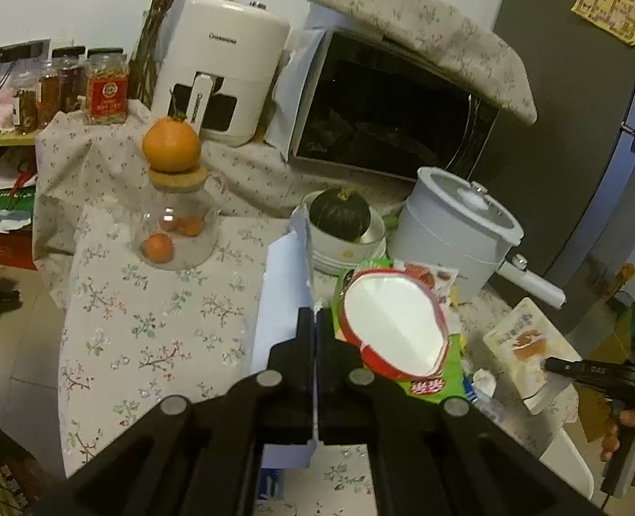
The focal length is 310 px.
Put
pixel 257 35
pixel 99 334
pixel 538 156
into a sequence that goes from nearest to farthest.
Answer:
pixel 99 334 < pixel 257 35 < pixel 538 156

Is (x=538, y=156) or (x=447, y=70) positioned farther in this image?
(x=538, y=156)

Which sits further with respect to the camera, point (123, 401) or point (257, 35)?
point (257, 35)

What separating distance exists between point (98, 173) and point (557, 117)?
107.7cm

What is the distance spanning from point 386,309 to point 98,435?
30.2cm

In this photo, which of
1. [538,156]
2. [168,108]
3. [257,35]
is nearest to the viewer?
[257,35]

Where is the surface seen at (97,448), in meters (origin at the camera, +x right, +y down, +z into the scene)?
(-0.200, 0.179, 0.183)

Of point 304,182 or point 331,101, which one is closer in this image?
point 331,101

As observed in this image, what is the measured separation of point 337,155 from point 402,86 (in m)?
0.182

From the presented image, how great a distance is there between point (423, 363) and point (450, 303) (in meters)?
0.091

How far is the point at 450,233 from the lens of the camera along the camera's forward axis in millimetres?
456

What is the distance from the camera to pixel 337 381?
0.083 metres

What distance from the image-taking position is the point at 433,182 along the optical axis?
48.1 cm

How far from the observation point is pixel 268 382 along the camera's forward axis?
0.253ft

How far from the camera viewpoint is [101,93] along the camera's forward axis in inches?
16.41

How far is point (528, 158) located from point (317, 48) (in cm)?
63.3

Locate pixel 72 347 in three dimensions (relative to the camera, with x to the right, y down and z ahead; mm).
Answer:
(-270, 103, 246)

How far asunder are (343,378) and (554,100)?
0.902 m

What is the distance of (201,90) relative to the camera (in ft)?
1.390

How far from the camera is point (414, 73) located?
0.466 metres

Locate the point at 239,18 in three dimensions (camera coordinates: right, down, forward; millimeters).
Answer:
(-138, -420, 401)

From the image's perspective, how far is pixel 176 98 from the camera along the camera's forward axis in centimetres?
46.7

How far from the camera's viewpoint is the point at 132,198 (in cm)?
49.2
